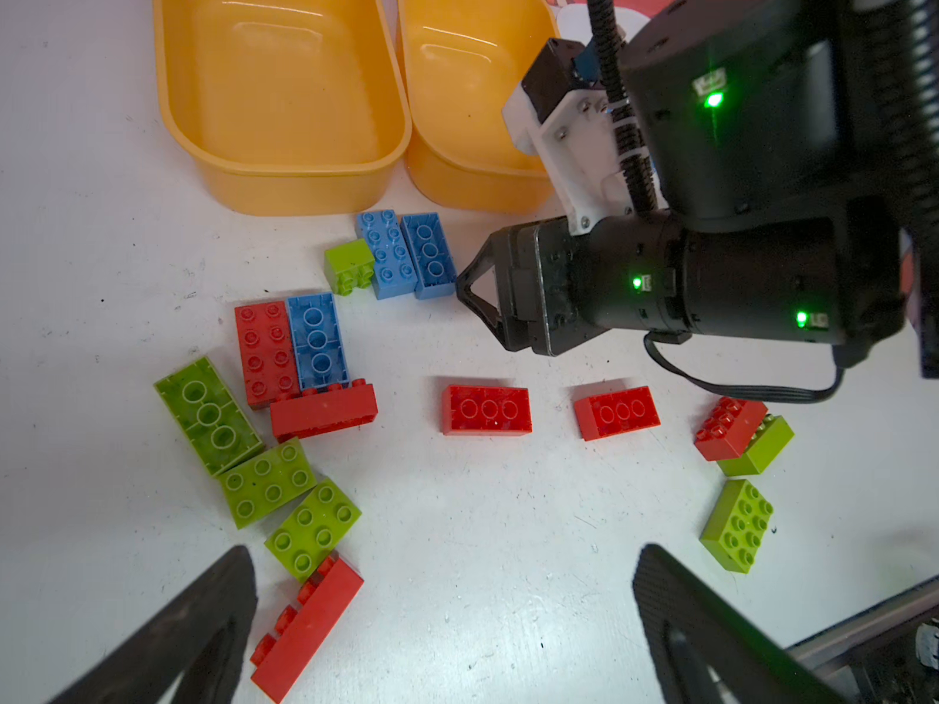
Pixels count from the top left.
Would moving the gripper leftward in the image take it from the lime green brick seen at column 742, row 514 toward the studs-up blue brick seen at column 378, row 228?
yes

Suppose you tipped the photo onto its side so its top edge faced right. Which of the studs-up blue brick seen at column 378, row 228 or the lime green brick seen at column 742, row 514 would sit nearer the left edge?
the lime green brick

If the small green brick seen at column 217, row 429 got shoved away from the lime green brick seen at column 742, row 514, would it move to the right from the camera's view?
no

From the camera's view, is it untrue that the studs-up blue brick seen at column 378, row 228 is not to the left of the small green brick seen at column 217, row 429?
no

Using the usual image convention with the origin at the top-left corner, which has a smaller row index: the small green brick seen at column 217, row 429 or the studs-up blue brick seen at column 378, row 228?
the studs-up blue brick

